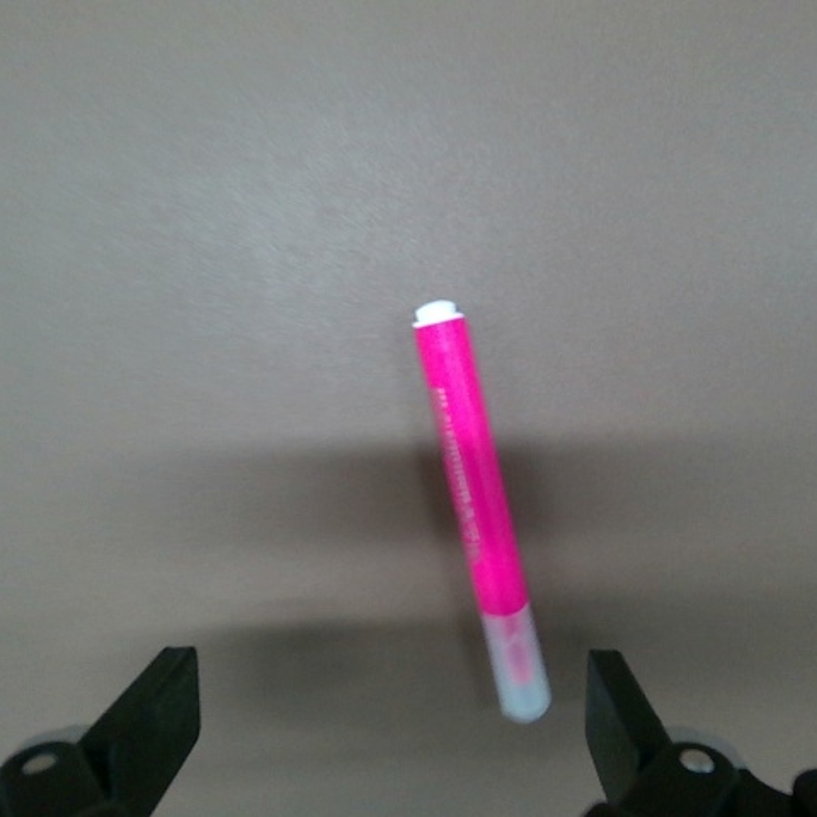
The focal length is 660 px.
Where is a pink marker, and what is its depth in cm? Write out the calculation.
Location: (474, 477)
Edges: (434, 301), (529, 720)
Size in pixels = sqrt((529 - 434)^2 + (720 - 301)^2) = 430 px
Actual size ≈ 13.4 cm
Depth = focal length * actual size / size in pixels = 660 * 13.4 / 430 = 20.6 cm
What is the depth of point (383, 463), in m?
0.205
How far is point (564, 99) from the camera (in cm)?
19.9
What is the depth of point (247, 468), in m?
0.202
